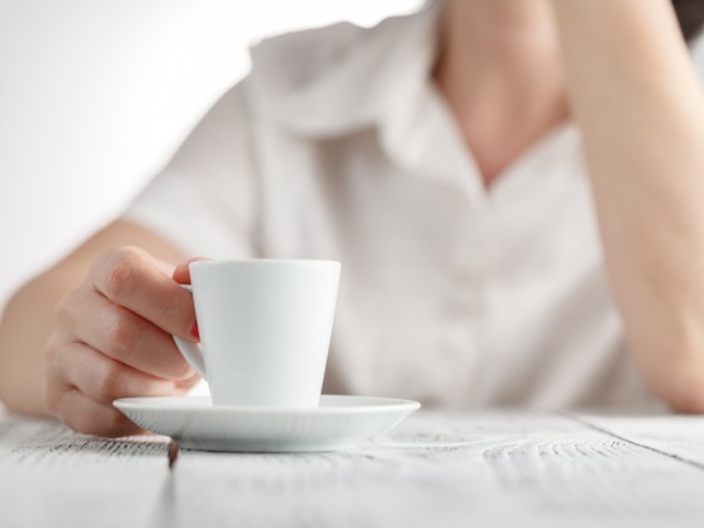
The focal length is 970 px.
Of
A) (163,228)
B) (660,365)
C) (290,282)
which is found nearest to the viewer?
(290,282)

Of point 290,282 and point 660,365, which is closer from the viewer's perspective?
point 290,282

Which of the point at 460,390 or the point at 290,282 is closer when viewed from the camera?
the point at 290,282

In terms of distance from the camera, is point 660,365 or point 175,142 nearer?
point 660,365

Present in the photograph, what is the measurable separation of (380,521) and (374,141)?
3.39 ft

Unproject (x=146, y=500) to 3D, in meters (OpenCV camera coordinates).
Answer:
(-0.08, 0.09, 0.36)

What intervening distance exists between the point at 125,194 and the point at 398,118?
9.92ft

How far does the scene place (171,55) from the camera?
4104mm

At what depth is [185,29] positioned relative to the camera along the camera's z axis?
13.5 feet

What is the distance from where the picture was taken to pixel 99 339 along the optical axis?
572mm

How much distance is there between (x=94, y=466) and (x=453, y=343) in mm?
839

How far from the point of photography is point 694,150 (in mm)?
936

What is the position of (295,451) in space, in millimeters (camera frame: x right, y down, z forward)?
(-29, 98, 504)

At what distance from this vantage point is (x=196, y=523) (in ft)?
1.05

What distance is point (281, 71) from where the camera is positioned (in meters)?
1.35

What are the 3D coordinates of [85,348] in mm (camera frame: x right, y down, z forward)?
(-163, 52, 591)

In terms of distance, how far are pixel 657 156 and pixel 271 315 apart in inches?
22.0

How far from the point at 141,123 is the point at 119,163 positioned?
19 centimetres

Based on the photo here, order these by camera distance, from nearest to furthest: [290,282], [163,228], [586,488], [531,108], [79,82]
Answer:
[586,488] → [290,282] → [163,228] → [531,108] → [79,82]

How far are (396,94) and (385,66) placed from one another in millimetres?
61

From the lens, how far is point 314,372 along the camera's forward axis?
1.78 feet

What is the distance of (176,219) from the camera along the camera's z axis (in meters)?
1.17

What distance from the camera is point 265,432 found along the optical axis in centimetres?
47
